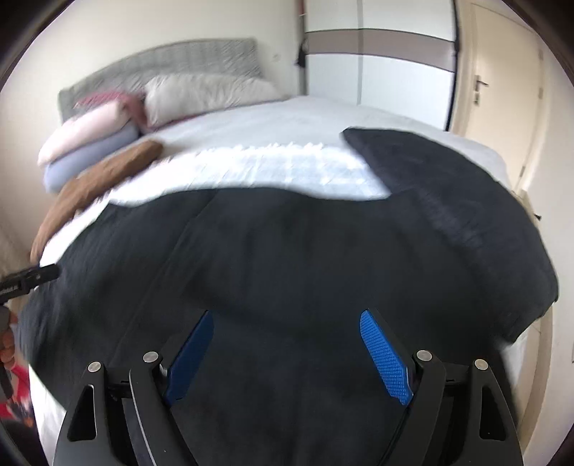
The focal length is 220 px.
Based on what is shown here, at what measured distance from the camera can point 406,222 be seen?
260 millimetres

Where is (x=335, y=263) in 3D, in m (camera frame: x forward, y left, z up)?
(0.204, -0.045, -0.014)

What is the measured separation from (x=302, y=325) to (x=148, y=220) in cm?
24.6

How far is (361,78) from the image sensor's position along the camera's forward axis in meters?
1.498

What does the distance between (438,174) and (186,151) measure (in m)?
0.691

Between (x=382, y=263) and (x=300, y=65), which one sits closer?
(x=382, y=263)

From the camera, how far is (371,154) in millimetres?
423

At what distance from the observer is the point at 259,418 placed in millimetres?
108

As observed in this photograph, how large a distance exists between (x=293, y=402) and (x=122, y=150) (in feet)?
3.984

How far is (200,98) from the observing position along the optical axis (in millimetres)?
982

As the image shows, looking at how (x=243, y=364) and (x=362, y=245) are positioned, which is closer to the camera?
(x=243, y=364)

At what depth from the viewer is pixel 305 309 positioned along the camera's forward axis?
0.172 m

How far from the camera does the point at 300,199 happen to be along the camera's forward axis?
0.946 feet

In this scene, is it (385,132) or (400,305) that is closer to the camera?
(400,305)

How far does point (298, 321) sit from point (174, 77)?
141.1cm

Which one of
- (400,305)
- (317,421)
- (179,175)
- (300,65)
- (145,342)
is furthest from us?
(300,65)

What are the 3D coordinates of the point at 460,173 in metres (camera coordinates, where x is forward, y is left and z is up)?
(0.335, -0.358, 0.156)

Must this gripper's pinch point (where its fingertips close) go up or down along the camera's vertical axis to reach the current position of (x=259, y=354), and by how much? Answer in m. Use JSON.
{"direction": "down", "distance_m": 0.039}

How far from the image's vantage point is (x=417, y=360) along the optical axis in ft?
0.213

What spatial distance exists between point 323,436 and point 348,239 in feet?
0.618

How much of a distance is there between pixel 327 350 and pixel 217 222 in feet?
0.595

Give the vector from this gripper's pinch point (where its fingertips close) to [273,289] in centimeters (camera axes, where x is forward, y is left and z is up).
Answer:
(5.6, 1.3, 0.2)

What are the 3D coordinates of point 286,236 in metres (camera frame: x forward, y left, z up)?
(0.229, 0.001, 0.013)

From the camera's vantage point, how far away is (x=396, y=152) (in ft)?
1.343

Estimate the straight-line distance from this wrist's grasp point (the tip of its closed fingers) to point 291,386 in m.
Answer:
0.055

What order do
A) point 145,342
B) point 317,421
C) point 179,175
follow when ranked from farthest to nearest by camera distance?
1. point 179,175
2. point 145,342
3. point 317,421

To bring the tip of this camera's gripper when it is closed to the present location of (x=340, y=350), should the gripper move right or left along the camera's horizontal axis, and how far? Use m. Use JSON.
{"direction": "right", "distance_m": 0.037}
